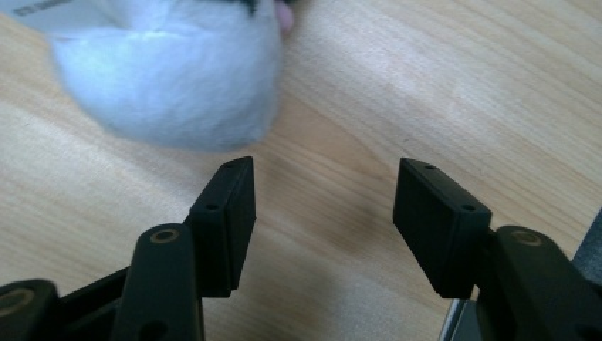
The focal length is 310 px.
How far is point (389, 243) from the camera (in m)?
0.118
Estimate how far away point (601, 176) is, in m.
0.124
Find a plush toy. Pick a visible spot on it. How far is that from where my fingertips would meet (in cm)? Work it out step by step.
Where the fingertips would meet: pixel (324, 188), depth ≈ 11.2 cm
Plush toy: pixel (169, 73), depth ≈ 5.7 cm
Ahead = object depth − fingertip depth = 5.7 − 11.2 = -5.5 cm
Right of the fingertips ≈ -3.3 cm
Down from the fingertips ≈ -2.5 cm
Total distance = √(ahead² + right² + down²) = √((-5.5)² + (-3.3)² + (-2.5)²) = 6.9 cm
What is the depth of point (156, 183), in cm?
10.9
